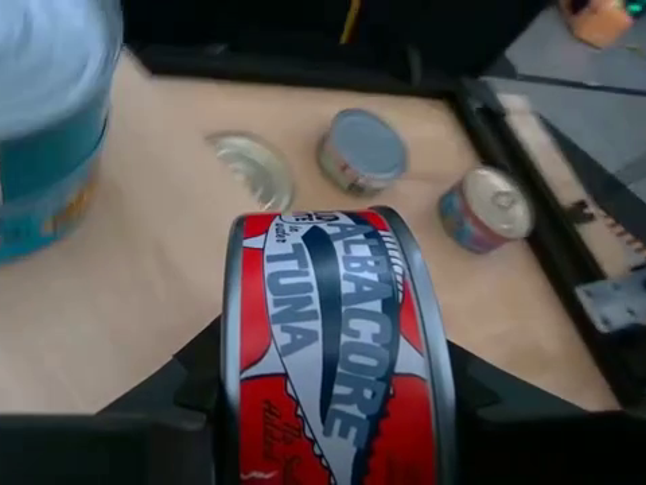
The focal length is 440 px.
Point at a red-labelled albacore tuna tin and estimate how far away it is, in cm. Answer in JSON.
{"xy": [335, 372], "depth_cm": 7.0}
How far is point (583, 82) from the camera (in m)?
2.72
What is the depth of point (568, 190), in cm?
60.8
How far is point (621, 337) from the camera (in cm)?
45.1
